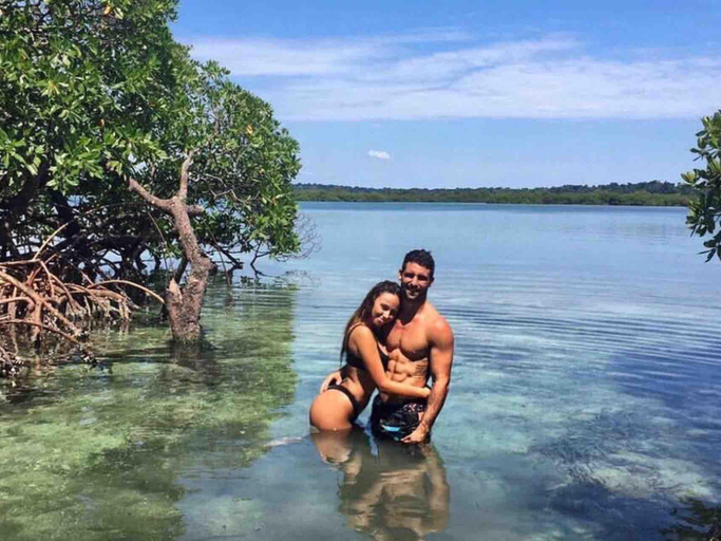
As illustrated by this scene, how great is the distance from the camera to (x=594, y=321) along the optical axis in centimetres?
1297

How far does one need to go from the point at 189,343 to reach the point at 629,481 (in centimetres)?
612

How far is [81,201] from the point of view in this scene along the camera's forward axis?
12731 mm

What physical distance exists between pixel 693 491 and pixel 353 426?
8.60 feet

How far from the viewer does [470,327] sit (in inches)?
481

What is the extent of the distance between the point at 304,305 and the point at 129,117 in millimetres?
5751

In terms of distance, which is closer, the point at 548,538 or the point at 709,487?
the point at 548,538

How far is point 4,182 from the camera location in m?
9.59

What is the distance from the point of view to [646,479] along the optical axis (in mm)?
5470

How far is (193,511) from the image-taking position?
464 centimetres

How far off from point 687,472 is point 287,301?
403 inches

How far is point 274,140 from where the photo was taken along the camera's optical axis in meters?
13.3

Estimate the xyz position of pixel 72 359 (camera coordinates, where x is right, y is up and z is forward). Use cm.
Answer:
(-342, -106, 895)

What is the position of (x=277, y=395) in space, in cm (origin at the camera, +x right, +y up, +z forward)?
(-84, -126, 761)

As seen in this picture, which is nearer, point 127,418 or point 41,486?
point 41,486

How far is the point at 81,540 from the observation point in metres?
4.19

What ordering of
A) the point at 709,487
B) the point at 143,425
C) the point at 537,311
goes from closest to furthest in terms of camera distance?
the point at 709,487 < the point at 143,425 < the point at 537,311

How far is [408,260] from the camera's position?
5.59 m

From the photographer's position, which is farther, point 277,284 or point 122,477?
point 277,284

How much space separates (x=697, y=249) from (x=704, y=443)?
29.1 metres

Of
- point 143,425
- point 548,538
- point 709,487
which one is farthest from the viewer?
point 143,425

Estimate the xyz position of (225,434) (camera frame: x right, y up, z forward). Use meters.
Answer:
(-1.12, -1.36, 6.25)

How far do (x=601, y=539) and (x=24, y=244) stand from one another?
10310 mm
